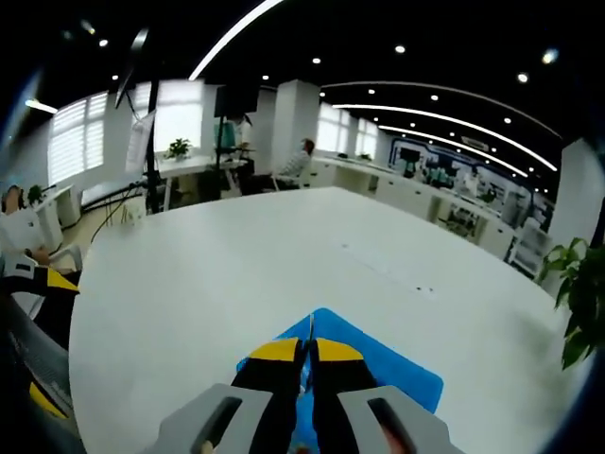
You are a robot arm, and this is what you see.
**Report the depth value at the spot at pixel x=299, y=158.**
~2.09 metres

**Report the depth value at the spot at pixel x=225, y=163.**
~1.86 metres

**Report the depth value at the spot at pixel x=278, y=91.**
~3.47 metres

**Report the depth value at the spot at pixel x=371, y=121.**
~5.12 metres

**Report the depth value at the spot at pixel x=252, y=296.**
~0.29 metres

**Report the depth value at the spot at pixel x=341, y=232.**
~0.55 metres

**What distance is the spot at pixel x=356, y=120 from the camera at?**
~5.21 metres

